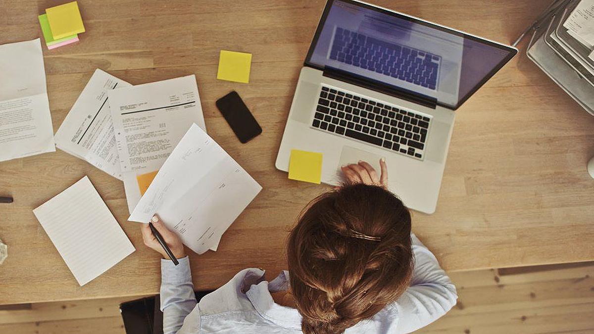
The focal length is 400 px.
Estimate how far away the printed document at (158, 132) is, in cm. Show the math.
Edge pixels: (109, 91), (131, 213)
Real size: about 30.6 cm
Apparent size = sqrt((131 - 109)^2 + (213 - 91)^2) = 124 px
Depth = focal length * real size / apparent size = 400 * 30.6 / 124 = 98.7 cm
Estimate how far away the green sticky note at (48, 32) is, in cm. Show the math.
Edge pixels: (45, 13), (55, 48)
Real size: about 9.2 cm
Apparent size = sqrt((55 - 45)^2 + (48 - 13)^2) = 36 px
Depth = focal length * real size / apparent size = 400 * 9.2 / 36 = 102.2 cm
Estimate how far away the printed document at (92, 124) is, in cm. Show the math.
Edge pixels: (127, 81), (85, 161)
Real size: about 22.1 cm
Apparent size = sqrt((127 - 85)^2 + (161 - 81)^2) = 90 px
Depth = focal length * real size / apparent size = 400 * 22.1 / 90 = 98.2 cm
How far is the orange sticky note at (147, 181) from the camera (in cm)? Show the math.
Edge pixels: (157, 170), (141, 195)
Real size: about 7.1 cm
Apparent size = sqrt((157 - 141)^2 + (195 - 170)^2) = 30 px
Depth = focal length * real size / apparent size = 400 * 7.1 / 30 = 94.7 cm
